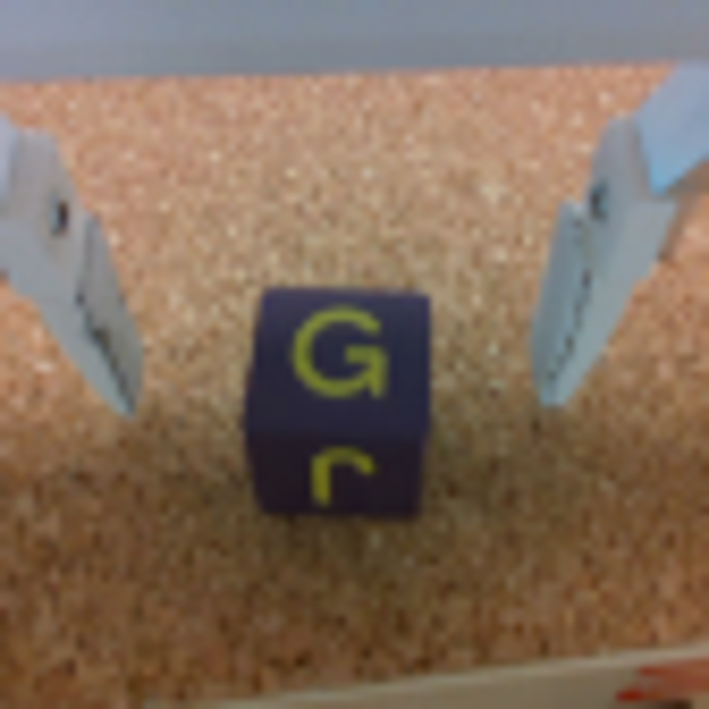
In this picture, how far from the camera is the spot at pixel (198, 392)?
8.2 in.
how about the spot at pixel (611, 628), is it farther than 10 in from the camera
no
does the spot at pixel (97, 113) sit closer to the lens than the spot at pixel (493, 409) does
no
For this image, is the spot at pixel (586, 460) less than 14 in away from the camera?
yes
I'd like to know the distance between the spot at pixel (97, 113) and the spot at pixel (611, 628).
Estimated: 8.0 in.
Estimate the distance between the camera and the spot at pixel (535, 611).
That's 7.0 in.
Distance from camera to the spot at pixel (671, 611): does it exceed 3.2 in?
yes
